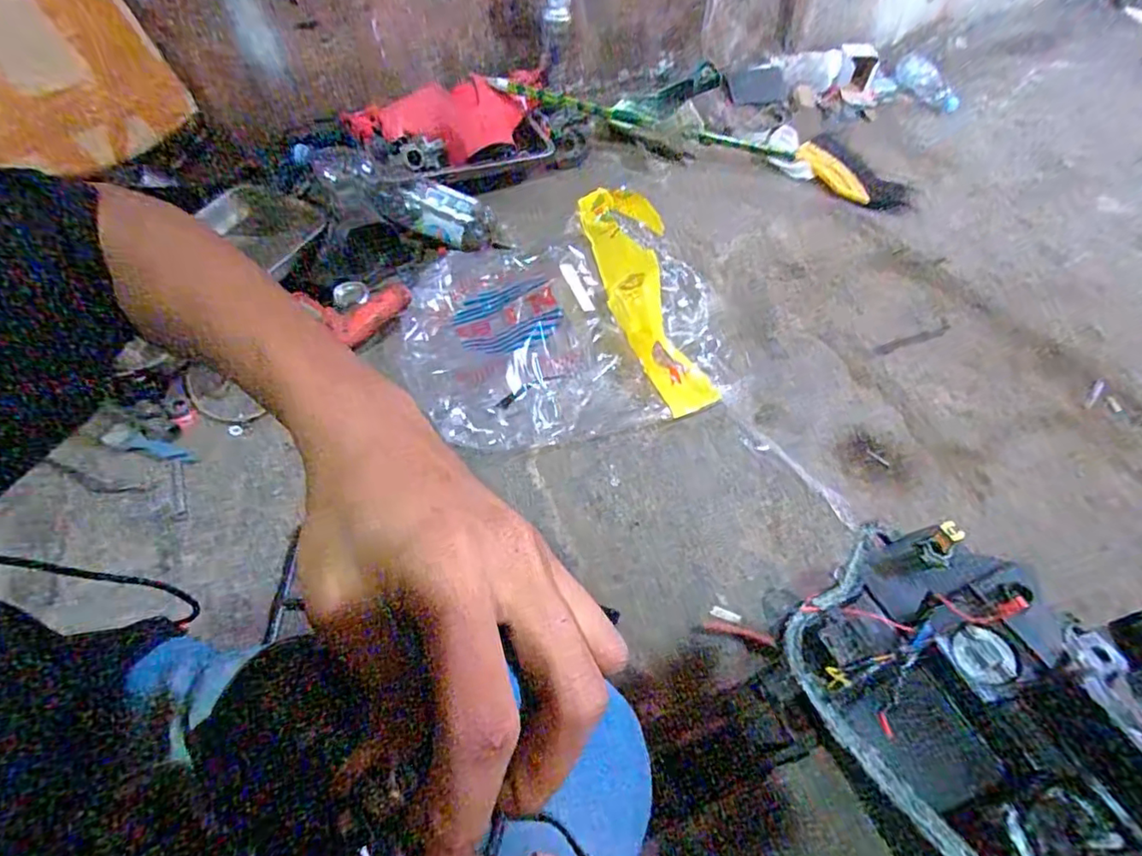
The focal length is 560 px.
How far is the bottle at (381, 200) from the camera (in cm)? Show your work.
Opposite edges: (296, 163), (488, 208)
Physical size ≈ 33.0 cm
Size in pixels = √((488 - 296)² + (208 - 163)²) = 197 px
Depth = focal length × physical size / size in pixels = 560 × 33.0 / 197 = 93.8 cm
